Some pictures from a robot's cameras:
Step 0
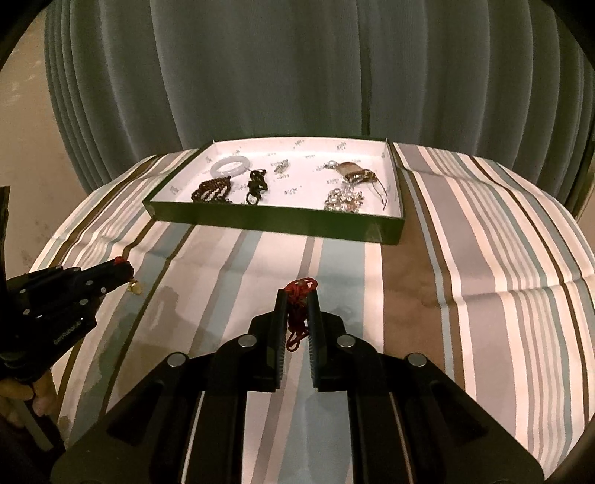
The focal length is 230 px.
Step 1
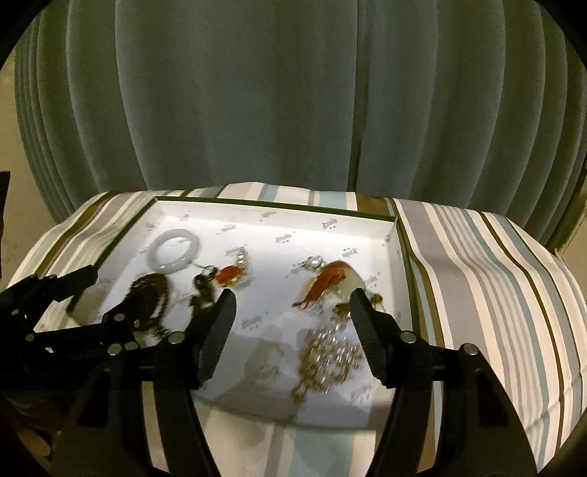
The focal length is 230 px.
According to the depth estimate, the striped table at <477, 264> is 23.4 centimetres from the camera.
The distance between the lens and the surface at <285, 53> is 36.8 centimetres.
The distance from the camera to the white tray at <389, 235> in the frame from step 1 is 24.6 centimetres.
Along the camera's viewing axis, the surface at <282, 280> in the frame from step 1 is 21.4 centimetres out.
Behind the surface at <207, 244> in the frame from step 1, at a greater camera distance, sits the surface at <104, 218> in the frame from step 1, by 6.9 centimetres.
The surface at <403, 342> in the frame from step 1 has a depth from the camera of 7.0 centimetres.
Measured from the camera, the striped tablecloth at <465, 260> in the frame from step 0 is 18.7 centimetres away.
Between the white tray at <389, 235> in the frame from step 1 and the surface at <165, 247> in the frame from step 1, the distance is 27.1 centimetres.
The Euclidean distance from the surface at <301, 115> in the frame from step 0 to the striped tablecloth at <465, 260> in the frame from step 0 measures 61.0 centimetres.
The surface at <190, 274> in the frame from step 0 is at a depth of 20.5 centimetres.
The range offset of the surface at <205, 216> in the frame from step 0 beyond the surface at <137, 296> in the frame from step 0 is 5.9 centimetres.
